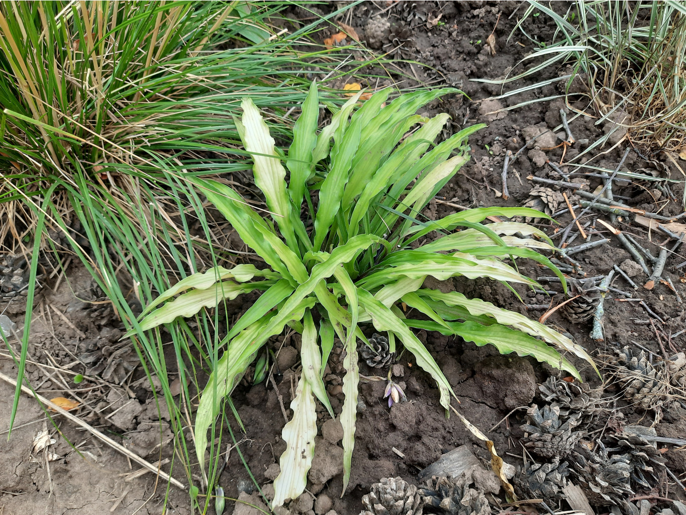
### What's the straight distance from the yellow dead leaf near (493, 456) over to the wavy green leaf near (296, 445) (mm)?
Approximately 168 mm

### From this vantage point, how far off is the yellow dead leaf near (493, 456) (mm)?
Approximately 415 mm

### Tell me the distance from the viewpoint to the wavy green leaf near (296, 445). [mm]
Approximately 394 mm

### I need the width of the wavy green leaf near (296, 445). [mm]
Approximately 24 mm

